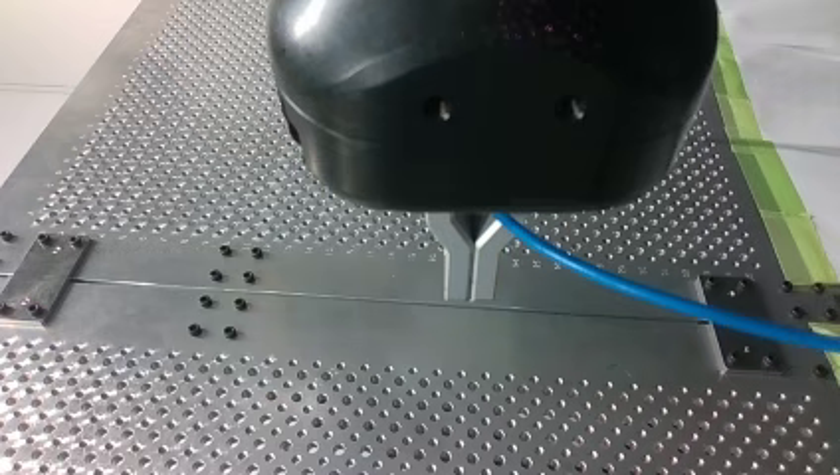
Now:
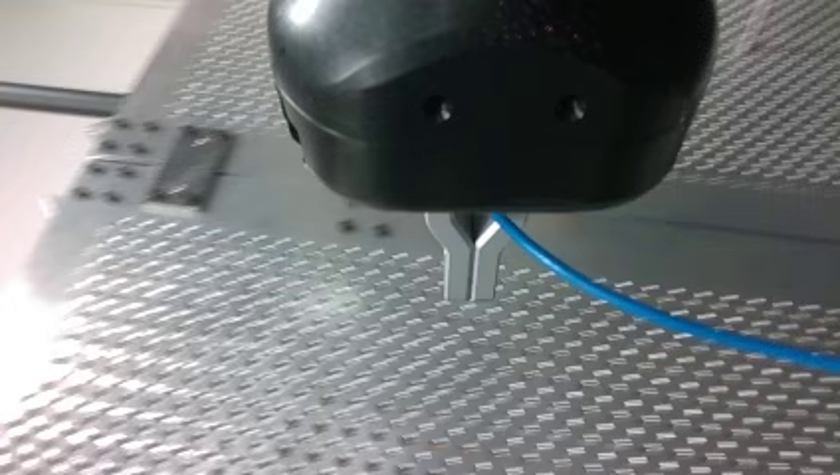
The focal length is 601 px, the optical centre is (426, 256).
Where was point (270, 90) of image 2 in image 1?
[139, 191]
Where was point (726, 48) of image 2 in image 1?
hidden
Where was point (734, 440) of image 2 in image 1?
out of view
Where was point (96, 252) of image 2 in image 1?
out of view
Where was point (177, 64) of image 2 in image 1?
[46, 169]
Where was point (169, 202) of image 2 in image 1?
[16, 315]
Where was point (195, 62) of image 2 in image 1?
[67, 166]
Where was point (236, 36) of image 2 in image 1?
[111, 140]
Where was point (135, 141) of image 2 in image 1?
out of view
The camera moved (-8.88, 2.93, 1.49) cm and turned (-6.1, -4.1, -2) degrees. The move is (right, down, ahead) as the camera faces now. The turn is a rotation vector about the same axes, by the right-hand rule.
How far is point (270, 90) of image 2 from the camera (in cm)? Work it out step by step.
Match in image 1: (139, 191)
Lens distortion: small
Without the rotation = (139, 191) rotated by (6.1, 4.1, 2) degrees = (189, 119)
Parallax in x = 189 - 270 = -81 px
Pixels from centre = 189 - 426 = -237 px
Depth = (focal length * move right - pixels from centre * move ahead) / parallax = (601 * (-8.88) - (-237) * 1.49) / (-81) = (-5336.88 - (-353.13)) / (-81) = -4983.75 / (-81) = 61.5 cm
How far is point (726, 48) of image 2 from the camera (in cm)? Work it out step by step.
Match in image 1: hidden, so can't triangulate
Estimated depth ~ 65.1 cm
